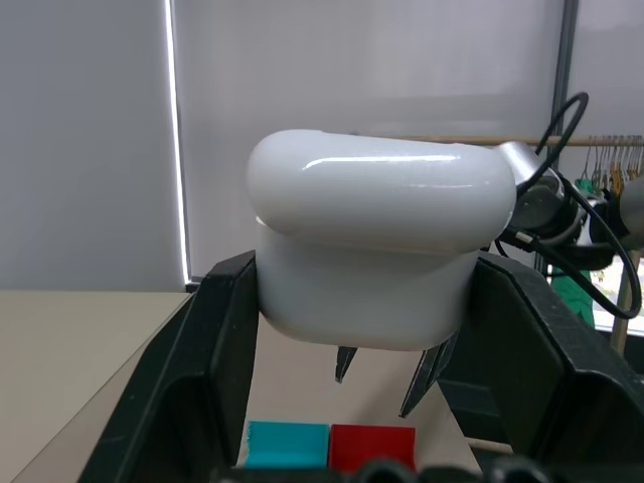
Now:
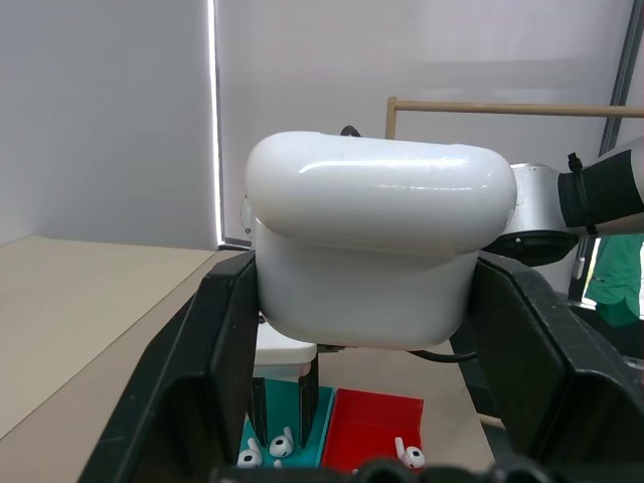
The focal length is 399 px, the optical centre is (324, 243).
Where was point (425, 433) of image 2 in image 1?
[419, 460]
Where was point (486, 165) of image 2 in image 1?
on the gripper
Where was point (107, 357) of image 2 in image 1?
[87, 415]
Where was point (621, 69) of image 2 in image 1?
[553, 103]
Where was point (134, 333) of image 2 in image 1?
[114, 386]
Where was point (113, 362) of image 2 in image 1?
[95, 419]
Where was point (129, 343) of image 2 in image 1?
[109, 397]
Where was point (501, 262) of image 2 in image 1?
on the gripper
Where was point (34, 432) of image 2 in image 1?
out of view
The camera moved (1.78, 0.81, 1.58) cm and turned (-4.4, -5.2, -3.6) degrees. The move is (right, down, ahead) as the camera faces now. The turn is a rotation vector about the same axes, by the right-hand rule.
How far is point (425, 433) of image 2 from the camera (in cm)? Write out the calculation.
Same point in image 1: (419, 460)
Lens distortion: small
Without the rotation = (419, 460) rotated by (4.4, 5.2, 3.6) degrees = (441, 433)
Parallax in x = 441 − 425 = 16 px
Pixels from centre = 441 − 324 = 117 px
Depth = (focal length × move right − pixels from centre × move ahead) / parallax = (399 × 1.78 − 117 × 1.58) / 16 = (710.22 − 184.86) / 16 = 525.36 / 16 = 32.8 cm
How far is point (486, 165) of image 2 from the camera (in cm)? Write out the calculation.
Same point in image 1: it moves with the camera, so can't triangulate
Depth ≈ 7.5 cm
